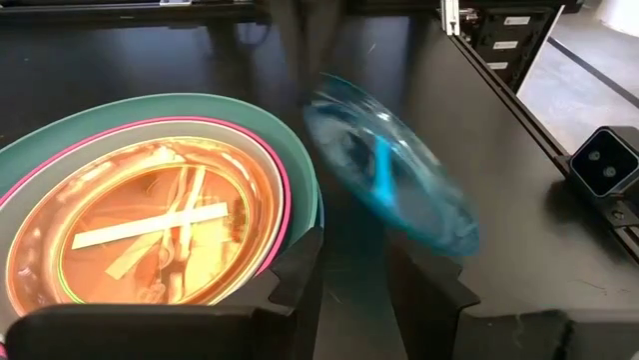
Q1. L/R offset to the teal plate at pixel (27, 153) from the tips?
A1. left by 23.6 centimeters

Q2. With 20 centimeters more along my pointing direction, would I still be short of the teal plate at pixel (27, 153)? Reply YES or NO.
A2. NO

